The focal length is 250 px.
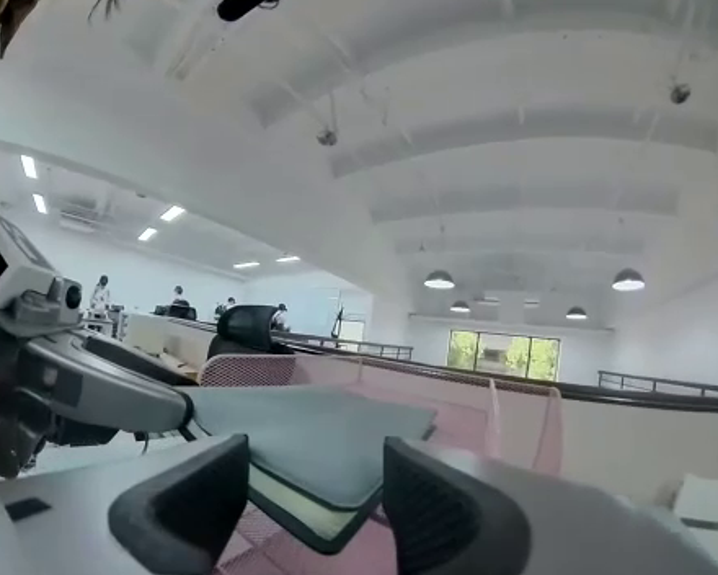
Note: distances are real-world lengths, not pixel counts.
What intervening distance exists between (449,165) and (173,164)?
341.4cm

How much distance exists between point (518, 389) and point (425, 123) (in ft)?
10.43

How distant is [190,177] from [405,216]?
3.41 metres

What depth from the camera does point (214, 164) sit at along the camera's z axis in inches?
91.70

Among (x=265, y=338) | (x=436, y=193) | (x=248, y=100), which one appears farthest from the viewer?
(x=436, y=193)

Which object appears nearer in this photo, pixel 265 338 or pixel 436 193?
pixel 265 338

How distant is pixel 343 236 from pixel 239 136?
90.36 inches

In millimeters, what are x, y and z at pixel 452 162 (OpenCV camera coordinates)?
(1323, -1736, 3270)

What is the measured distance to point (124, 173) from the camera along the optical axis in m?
1.61

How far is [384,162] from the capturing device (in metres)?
3.42

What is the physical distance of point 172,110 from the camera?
5.881 ft

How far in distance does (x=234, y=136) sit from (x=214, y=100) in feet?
1.52

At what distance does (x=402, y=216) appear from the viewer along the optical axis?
4.43 meters

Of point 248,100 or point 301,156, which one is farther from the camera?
point 301,156

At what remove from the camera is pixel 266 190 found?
2961 mm

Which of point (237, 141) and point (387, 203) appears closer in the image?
point (237, 141)

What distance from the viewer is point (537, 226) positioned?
3748mm

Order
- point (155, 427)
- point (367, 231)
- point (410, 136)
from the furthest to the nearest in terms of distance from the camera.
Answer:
point (367, 231), point (410, 136), point (155, 427)

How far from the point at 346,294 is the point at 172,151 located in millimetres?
4229

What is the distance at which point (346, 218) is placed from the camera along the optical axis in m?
4.24

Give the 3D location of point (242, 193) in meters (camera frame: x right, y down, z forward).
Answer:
(-1.365, -1.168, 2.702)

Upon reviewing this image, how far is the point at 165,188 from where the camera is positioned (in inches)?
77.71

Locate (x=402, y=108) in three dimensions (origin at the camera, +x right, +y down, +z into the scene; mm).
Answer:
(545, -2057, 2593)
